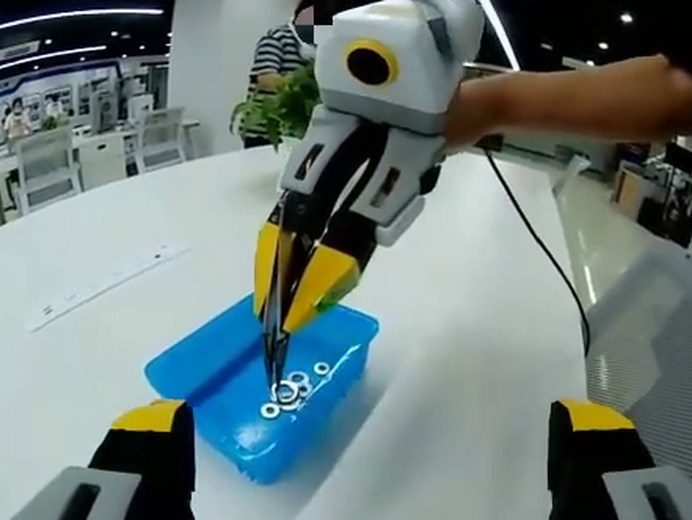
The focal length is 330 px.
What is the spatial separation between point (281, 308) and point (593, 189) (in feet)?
21.17

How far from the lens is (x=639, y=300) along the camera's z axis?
0.30m

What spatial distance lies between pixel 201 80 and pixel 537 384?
135.72 inches

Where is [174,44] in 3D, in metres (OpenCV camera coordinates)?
(-1.887, -2.283, 2.664)

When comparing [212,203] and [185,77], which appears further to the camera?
[185,77]

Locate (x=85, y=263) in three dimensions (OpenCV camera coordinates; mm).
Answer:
(-428, 6, 419)

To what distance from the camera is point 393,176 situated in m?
0.17

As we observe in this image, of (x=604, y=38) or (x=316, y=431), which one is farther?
(x=604, y=38)

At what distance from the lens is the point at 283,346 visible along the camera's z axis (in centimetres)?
16.9

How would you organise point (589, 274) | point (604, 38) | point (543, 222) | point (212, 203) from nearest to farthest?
point (212, 203) → point (543, 222) → point (589, 274) → point (604, 38)

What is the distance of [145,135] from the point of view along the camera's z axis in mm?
2238

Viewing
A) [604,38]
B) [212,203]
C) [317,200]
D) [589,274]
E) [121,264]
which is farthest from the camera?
[604,38]

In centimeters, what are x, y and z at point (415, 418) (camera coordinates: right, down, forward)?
(5.6, 13.3, 25.1)

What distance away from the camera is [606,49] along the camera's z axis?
290.0 centimetres

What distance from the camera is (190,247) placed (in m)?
0.49

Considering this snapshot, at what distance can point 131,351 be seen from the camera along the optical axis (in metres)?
0.28

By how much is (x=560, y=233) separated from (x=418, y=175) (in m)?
0.71

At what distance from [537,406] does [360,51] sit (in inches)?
12.57

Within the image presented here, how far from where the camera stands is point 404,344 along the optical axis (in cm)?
33.6

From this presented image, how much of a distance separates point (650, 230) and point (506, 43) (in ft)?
12.07

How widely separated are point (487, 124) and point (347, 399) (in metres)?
0.25

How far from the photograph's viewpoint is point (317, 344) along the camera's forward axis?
1.062 feet

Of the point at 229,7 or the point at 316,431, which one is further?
the point at 229,7
